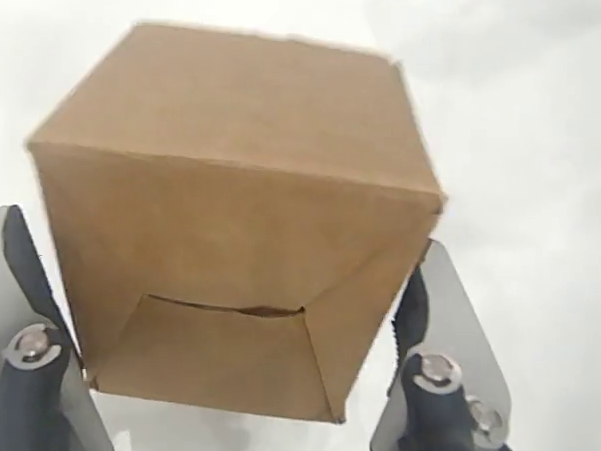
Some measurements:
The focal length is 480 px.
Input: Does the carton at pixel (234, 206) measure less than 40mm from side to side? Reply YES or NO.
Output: NO
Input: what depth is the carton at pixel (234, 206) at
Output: 8.5cm
